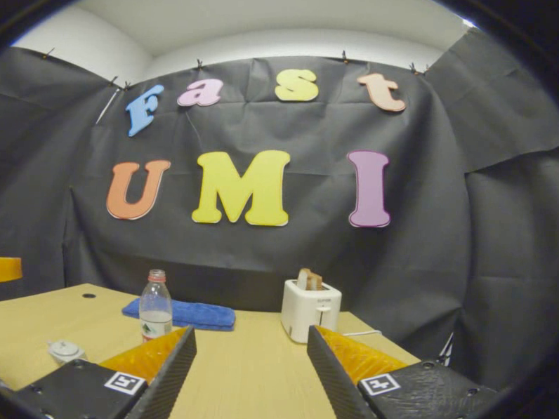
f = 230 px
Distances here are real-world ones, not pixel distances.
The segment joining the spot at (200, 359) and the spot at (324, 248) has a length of 0.56 m.
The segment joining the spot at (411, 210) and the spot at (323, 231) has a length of 0.36 m.
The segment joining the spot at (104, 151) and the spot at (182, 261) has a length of 0.84 m.
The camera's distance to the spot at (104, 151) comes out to 0.95 m.
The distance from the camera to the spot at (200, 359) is 0.36 m.
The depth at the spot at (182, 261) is 0.78 m.
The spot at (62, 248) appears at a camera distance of 0.73 m.
